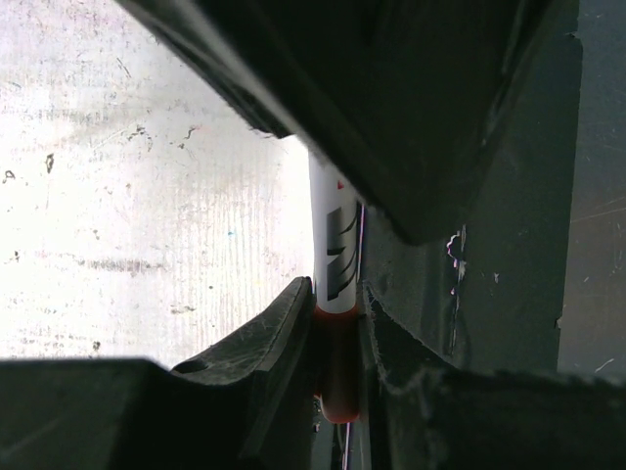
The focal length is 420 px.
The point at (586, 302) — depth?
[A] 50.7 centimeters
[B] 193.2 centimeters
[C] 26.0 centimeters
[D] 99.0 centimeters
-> [C]
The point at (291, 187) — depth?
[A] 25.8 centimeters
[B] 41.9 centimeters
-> [A]
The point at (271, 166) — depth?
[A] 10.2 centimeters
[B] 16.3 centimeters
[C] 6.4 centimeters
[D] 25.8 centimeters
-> [D]
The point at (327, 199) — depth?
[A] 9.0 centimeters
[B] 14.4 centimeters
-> [A]
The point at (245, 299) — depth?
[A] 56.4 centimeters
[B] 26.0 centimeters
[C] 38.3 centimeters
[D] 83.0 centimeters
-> [B]
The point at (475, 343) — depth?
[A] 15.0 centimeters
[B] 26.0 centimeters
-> [B]
